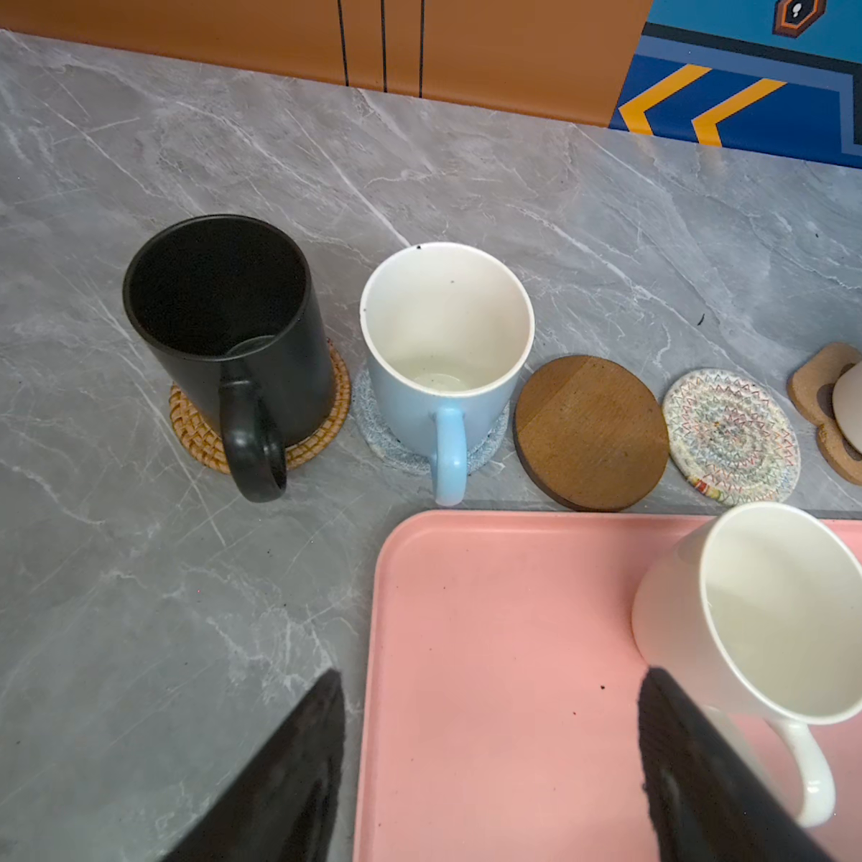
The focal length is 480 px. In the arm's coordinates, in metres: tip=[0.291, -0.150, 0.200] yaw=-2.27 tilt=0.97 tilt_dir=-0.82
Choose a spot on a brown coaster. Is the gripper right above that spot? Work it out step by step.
Brown coaster: pixel (591, 438)
Going straight down, the gripper lands at: (426, 702)
Gap right in the image ~ 0.101 m
Gap up in the image ~ 0.146 m
Image right, in the arm's axes = (cos(yaw), sin(yaw)) = (cos(-2.27), sin(-2.27)) = (-0.644, -0.765)
Image up, in the arm's axes = (-sin(yaw), cos(yaw)) = (0.765, -0.644)
Move = gap right * image right + gap up * image up = 0.101 * (-0.644, -0.765) + 0.146 * (0.765, -0.644) = (0.047, -0.171) m
New position = tip + move = (0.291, -0.150) + (0.047, -0.171) = (0.338, -0.321) m
Distance to move = sqrt(0.047**2 + (-0.171)**2) = 0.177 m
Lined up (within 0.02 m)? 0.177 >= 0.02, so no
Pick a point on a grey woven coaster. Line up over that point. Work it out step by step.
Grey woven coaster: pixel (404, 462)
Going straight down, the gripper lands at: (426, 702)
Gap right in the image ~ -0.021 m
Gap up in the image ~ 0.125 m
Image right, in the arm's axes = (cos(yaw), sin(yaw)) = (cos(-2.27), sin(-2.27)) = (-0.644, -0.765)
Image up, in the arm's axes = (-sin(yaw), cos(yaw)) = (0.765, -0.644)
Move = gap right * image right + gap up * image up = -0.021 * (-0.644, -0.765) + 0.125 * (0.765, -0.644) = (0.109, -0.064) m
New position = tip + move = (0.291, -0.150) + (0.109, -0.064) = (0.400, -0.214) m
Distance to move = sqrt(0.109**2 + (-0.064)**2) = 0.126 m
Lined up to begin with (within 0.02 m)? 0.126 >= 0.02, so no
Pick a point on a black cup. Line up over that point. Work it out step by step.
Black cup: pixel (222, 309)
Going straight down, the gripper lands at: (426, 702)
Gap right in the image ~ -0.131 m
Gap up in the image ~ 0.187 m
Image right, in the arm's axes = (cos(yaw), sin(yaw)) = (cos(-2.27), sin(-2.27)) = (-0.644, -0.765)
Image up, in the arm's axes = (-sin(yaw), cos(yaw)) = (0.765, -0.644)
Move = gap right * image right + gap up * image up = -0.131 * (-0.644, -0.765) + 0.187 * (0.765, -0.644) = (0.227, -0.020) m
New position = tip + move = (0.291, -0.150) + (0.227, -0.020) = (0.518, -0.170) m
Distance to move = sqrt(0.227**2 + (-0.020)**2) = 0.228 m
Lined up to begin with (within 0.02 m)? 0.228 >= 0.02, so no
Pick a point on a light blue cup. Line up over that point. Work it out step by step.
Light blue cup: pixel (447, 321)
Going straight down, the gripper lands at: (426, 702)
Gap right in the image ~ -0.002 m
Gap up in the image ~ 0.186 m
Image right, in the arm's axes = (cos(yaw), sin(yaw)) = (cos(-2.27), sin(-2.27)) = (-0.644, -0.765)
Image up, in the arm's axes = (-sin(yaw), cos(yaw)) = (0.765, -0.644)
Move = gap right * image right + gap up * image up = -0.002 * (-0.644, -0.765) + 0.186 * (0.765, -0.644) = (0.144, -0.118) m
New position = tip + move = (0.291, -0.150) + (0.144, -0.118) = (0.435, -0.268) m
Distance to move = sqrt(0.144**2 + (-0.118)**2) = 0.186 m
Lined up to begin with (within 0.02 m)? 0.186 >= 0.02, so no
